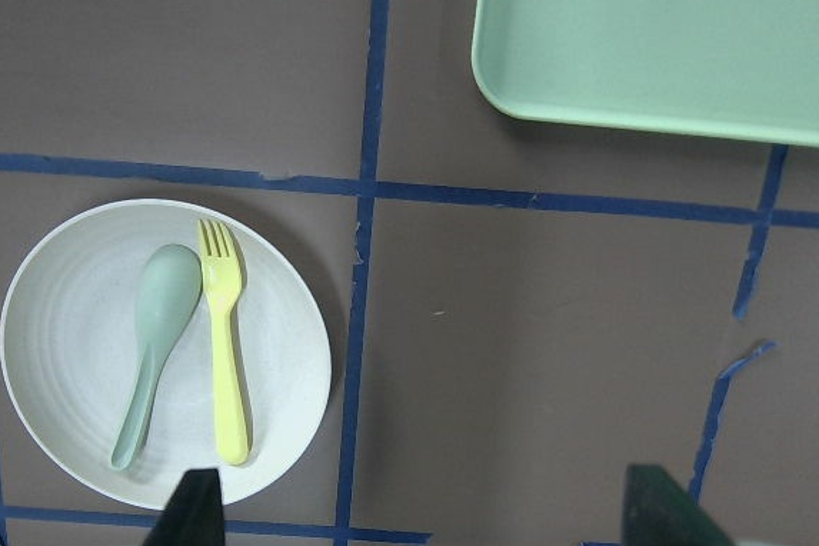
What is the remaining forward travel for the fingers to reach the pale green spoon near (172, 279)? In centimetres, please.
Approximately 24.6 cm.
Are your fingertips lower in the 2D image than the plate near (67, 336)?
Yes.
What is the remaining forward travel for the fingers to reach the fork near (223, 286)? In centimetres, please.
Approximately 24.8 cm.
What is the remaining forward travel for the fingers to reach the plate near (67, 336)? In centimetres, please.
Approximately 25.2 cm.
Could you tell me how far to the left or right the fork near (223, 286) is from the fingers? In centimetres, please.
Best guess: 10.7 cm to the left.
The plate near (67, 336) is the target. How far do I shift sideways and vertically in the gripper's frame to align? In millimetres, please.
It's 207 mm to the left and 24 mm down.
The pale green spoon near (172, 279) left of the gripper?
Yes.
